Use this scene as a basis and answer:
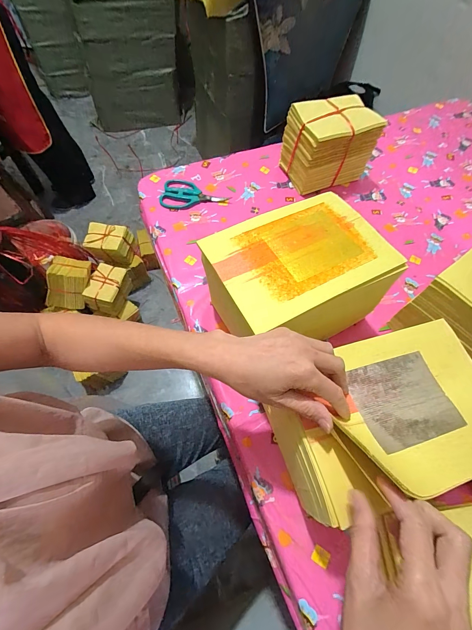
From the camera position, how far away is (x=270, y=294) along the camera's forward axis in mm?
347

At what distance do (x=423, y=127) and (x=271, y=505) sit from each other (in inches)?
37.99

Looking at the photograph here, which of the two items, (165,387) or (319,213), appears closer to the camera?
(319,213)

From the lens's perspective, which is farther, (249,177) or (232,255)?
(249,177)

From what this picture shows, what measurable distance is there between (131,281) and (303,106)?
3.040 ft

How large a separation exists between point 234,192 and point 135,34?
1.605m

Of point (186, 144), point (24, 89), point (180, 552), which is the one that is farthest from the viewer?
point (186, 144)

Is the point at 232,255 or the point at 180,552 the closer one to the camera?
the point at 232,255

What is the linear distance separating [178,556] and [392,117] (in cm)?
110.5

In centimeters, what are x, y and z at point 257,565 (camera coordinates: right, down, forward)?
(7.8, 89.7, 104.5)

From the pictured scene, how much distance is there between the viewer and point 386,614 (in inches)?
7.33

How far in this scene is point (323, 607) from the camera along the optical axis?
34.5cm

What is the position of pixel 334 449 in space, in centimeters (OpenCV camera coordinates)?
(9.9, 13.5, 29.2)

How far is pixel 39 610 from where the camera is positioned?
170mm

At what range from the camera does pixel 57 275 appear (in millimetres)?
1069

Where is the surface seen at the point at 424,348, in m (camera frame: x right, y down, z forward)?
(0.227, 0.041, 0.351)

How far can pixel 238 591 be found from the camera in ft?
3.080

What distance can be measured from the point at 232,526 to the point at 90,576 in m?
0.389

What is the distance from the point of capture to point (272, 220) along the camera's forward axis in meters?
0.412

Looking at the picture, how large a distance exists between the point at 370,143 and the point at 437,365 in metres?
0.482

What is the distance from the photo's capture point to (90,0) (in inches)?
56.42

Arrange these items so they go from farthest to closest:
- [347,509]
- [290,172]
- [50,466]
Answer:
1. [290,172]
2. [347,509]
3. [50,466]

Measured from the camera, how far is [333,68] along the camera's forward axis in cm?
116.1
